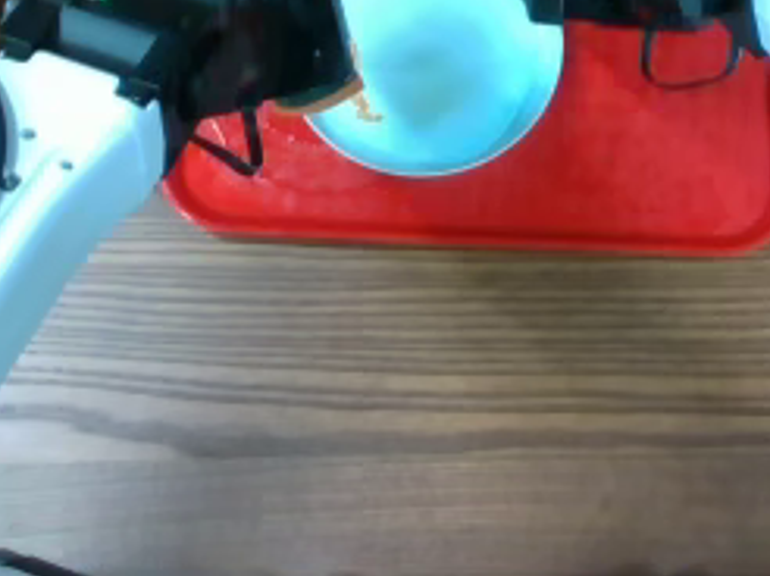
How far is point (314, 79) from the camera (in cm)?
71.9
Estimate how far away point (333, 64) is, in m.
0.716
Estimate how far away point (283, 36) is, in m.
0.693
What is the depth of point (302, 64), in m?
0.719
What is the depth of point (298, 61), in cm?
71.9
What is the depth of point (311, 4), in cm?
71.6
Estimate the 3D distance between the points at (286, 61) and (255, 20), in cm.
5.2
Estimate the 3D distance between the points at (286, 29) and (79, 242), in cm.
21.0
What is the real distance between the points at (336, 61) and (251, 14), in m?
0.072
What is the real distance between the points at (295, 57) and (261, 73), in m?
0.049
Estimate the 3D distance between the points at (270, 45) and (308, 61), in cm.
4.8
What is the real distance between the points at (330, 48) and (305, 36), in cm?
1.4
